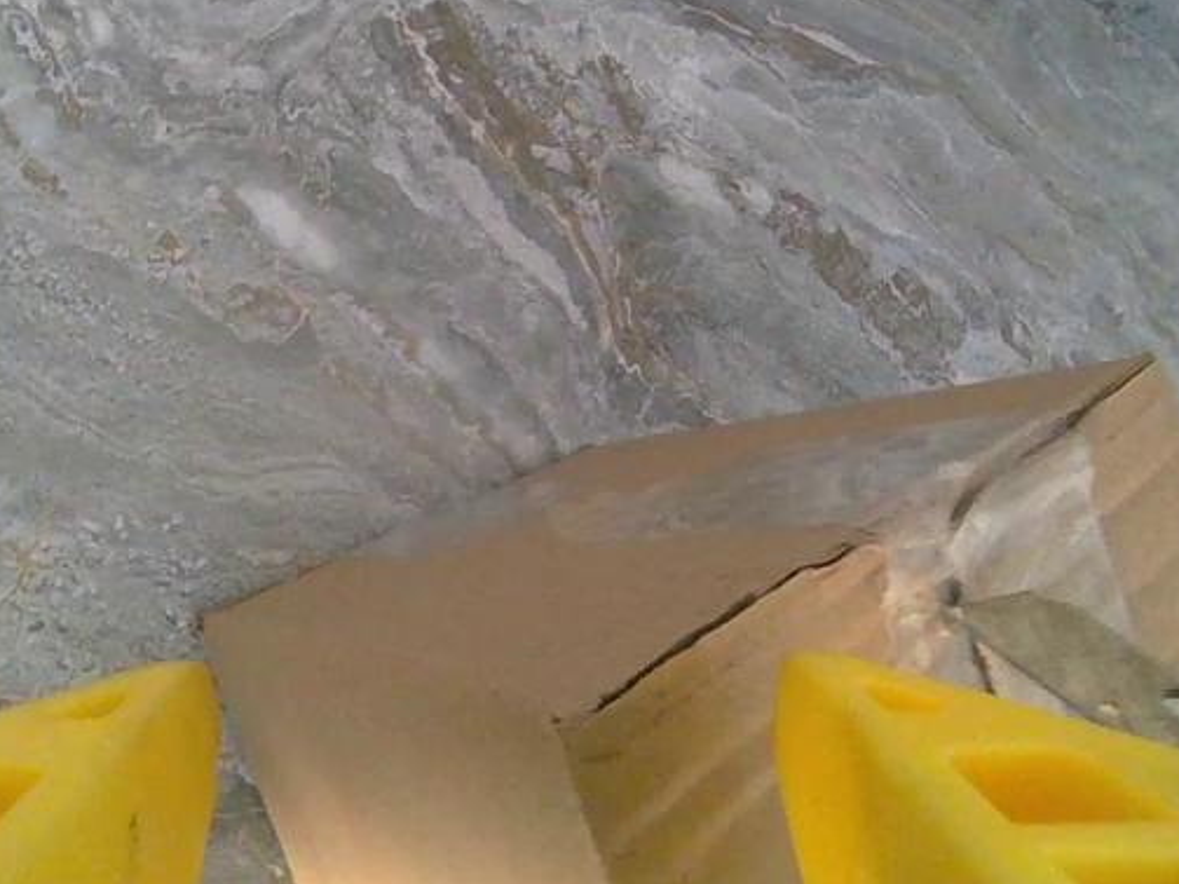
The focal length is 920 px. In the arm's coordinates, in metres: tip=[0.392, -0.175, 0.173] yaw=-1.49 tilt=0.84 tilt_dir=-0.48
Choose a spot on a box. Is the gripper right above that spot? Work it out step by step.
Box: pixel (500, 714)
Where the gripper would land: (169, 636)
Error right in the image: about 0.008 m
Error up in the image: about -0.003 m
Image right, in the arm's axes = (cos(yaw), sin(yaw)) = (cos(-1.49), sin(-1.49)) = (0.081, -0.997)
Image up, in the arm's axes = (-sin(yaw), cos(yaw)) = (0.997, 0.081)
Move = error right * image right + error up * image up = 0.008 * (0.081, -0.997) + (-0.003) * (0.997, 0.081) = (-0.002, -0.008) m
Goal = tip + move = (0.392, -0.175) + (-0.002, -0.008) = (0.390, -0.183) m
Distance to move = sqrt((-0.002)^2 + (-0.008)^2) = 0.008 m
Lined up (within 0.02 m)? 0.008 < 0.02, so yes
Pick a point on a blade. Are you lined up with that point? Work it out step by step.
Blade: pixel (1041, 636)
Where the gripper would land: (169, 636)
Error right in the image: about 0.077 m
Error up in the image: about 0.005 m
Image right, in the arm's axes = (cos(yaw), sin(yaw)) = (cos(-1.49), sin(-1.49)) = (0.081, -0.997)
Image up, in the arm's axes = (-sin(yaw), cos(yaw)) = (0.997, 0.081)
Move = error right * image right + error up * image up = 0.077 * (0.081, -0.997) + 0.005 * (0.997, 0.081) = (0.011, -0.076) m
Goal = tip + move = (0.392, -0.175) + (0.011, -0.076) = (0.403, -0.251) m
Distance to move = sqrt(0.011^2 + (-0.076)^2) = 0.077 m
Lined up (within 0.02 m)? 0.077 >= 0.02, so no
